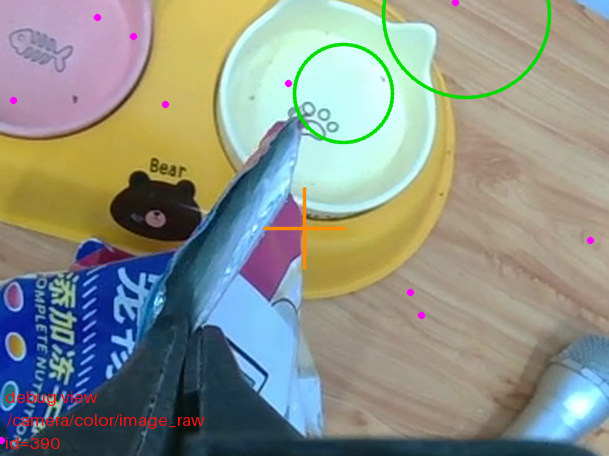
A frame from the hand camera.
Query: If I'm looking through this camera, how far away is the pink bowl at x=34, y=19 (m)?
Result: 0.409 m.
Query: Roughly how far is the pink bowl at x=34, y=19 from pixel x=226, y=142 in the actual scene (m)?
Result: 0.138 m.
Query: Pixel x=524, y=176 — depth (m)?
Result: 0.512 m.
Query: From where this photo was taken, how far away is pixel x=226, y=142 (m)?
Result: 0.399 m.
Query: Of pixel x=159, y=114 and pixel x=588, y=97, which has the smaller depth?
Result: Pixel x=159, y=114.
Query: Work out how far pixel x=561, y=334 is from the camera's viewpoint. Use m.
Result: 0.506 m.
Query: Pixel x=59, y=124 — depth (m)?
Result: 0.379 m.
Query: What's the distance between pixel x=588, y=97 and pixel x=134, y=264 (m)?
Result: 0.408 m.
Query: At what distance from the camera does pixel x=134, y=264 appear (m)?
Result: 0.231 m.
